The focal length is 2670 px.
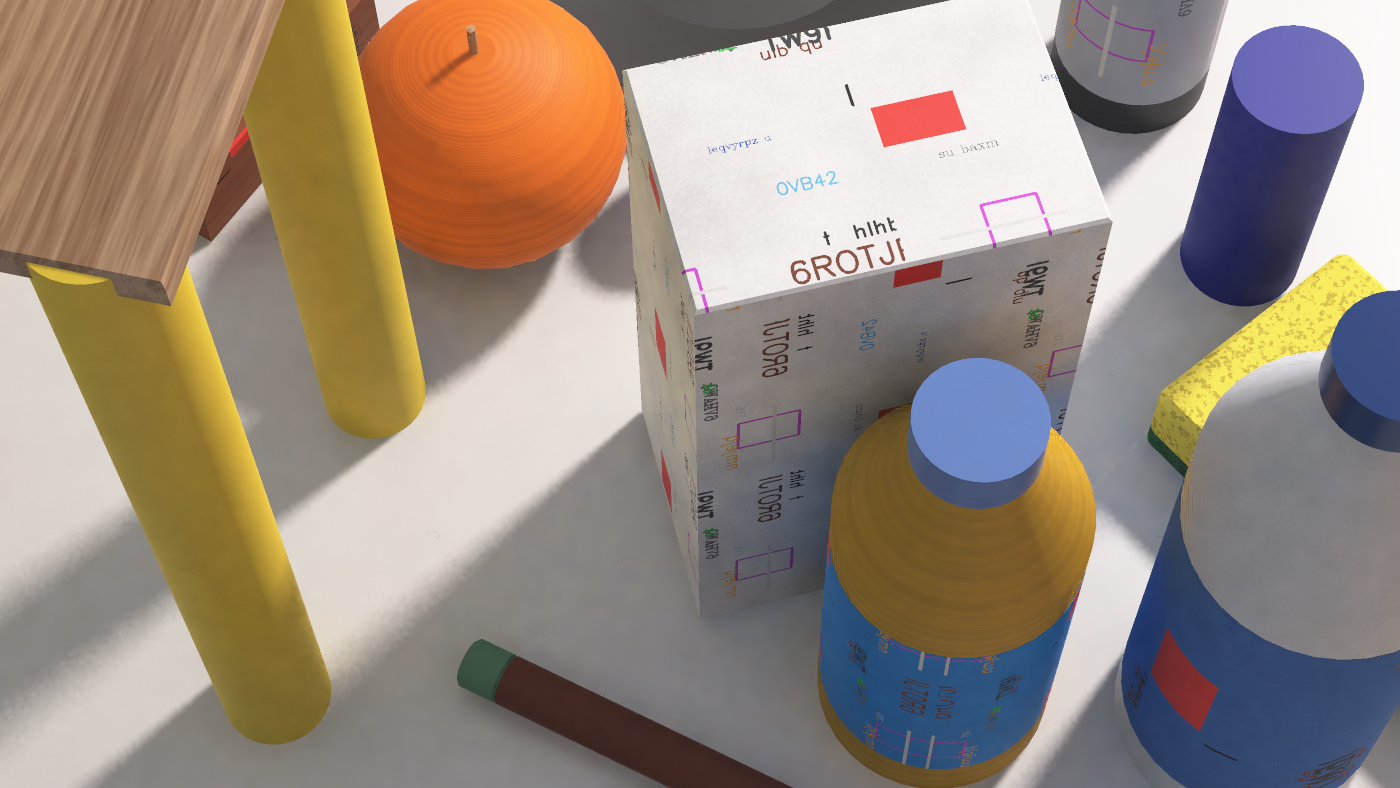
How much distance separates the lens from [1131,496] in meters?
0.726

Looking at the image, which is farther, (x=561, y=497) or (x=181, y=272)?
(x=561, y=497)

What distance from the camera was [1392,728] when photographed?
69.4cm

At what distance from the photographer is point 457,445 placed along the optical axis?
735 mm

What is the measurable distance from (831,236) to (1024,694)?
137 millimetres

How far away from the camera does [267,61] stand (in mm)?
578

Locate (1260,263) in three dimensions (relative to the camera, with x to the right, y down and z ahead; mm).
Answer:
(154, -36, 733)

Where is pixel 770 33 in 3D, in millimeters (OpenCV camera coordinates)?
(21, -107, 792)

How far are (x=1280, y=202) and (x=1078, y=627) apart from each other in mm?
124

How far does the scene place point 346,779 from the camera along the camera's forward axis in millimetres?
690

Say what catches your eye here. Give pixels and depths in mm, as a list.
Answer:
- bottle [952, 577]: 589 mm

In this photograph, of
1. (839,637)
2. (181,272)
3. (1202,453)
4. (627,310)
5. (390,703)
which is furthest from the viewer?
(627,310)

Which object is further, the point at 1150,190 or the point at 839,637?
the point at 1150,190

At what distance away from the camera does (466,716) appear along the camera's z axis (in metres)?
0.698

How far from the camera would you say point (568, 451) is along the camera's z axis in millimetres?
734

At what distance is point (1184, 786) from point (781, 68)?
21.5cm

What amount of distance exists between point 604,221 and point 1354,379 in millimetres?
292

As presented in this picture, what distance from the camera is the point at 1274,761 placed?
63.8 centimetres
